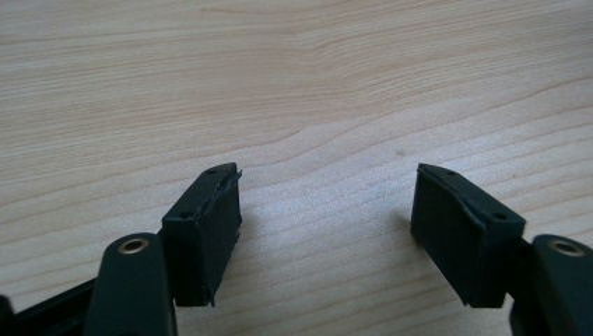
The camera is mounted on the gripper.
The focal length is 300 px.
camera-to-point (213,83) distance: 14.3 cm
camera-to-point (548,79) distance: 14.4 cm
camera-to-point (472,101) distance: 13.8 cm
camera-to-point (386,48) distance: 15.5 cm
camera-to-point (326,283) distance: 9.9 cm
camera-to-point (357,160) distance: 12.2 cm
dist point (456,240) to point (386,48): 11.5 cm
